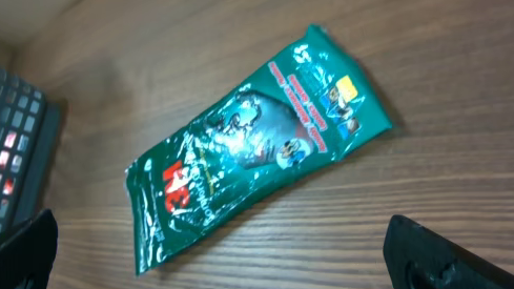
L/R of the green pouch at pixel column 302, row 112 w.r.t. gripper: right
gripper advance to level with the green pouch: 21.4 cm
